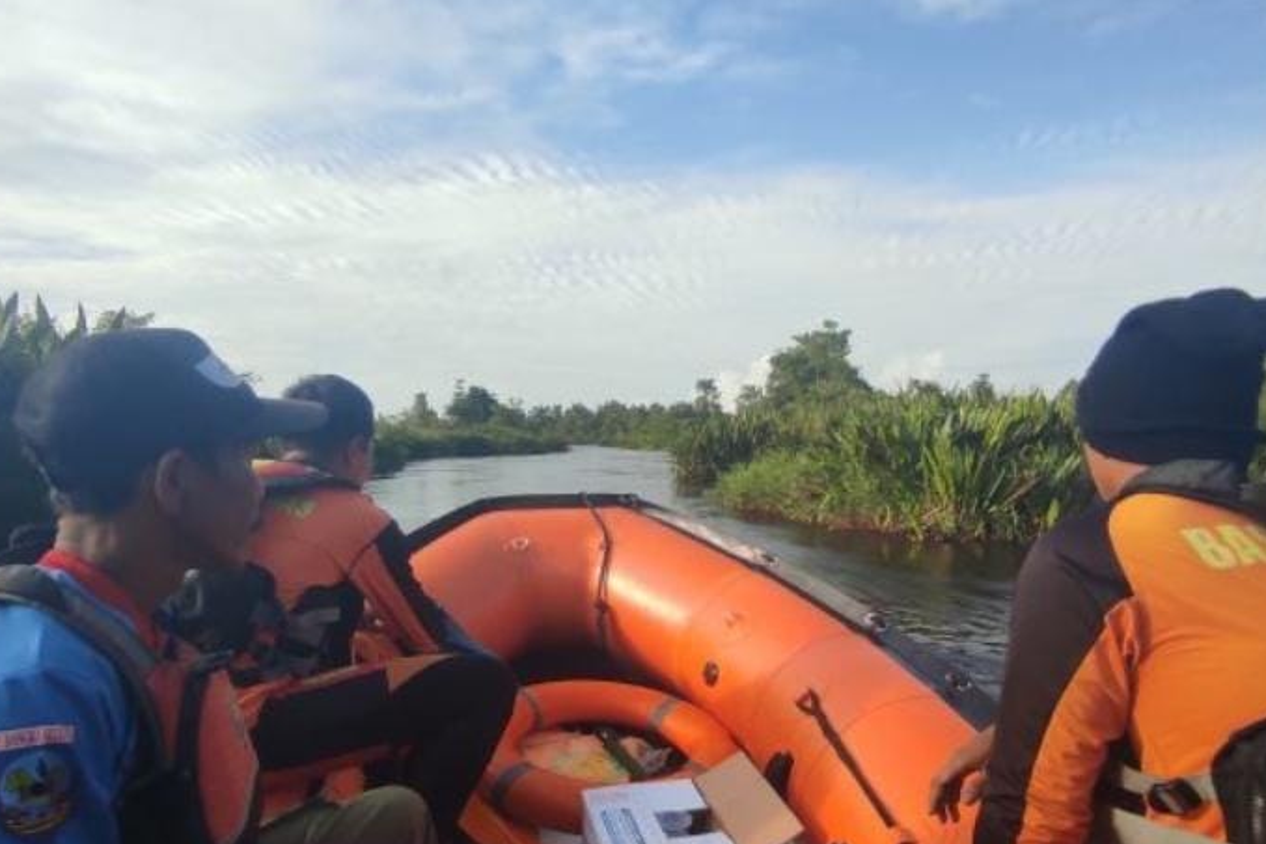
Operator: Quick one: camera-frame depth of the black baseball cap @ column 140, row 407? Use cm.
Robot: Approx. 124.4 centimetres.
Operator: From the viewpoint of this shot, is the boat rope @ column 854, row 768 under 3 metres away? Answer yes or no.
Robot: Yes.
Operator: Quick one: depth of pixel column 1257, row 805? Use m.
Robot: Approx. 1.186 metres.
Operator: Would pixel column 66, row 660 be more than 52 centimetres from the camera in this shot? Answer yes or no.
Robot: Yes.
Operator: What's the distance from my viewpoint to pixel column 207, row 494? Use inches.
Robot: Approx. 50.6 inches.
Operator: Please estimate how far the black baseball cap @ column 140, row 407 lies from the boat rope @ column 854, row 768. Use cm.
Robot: Approx. 139.9 centimetres.
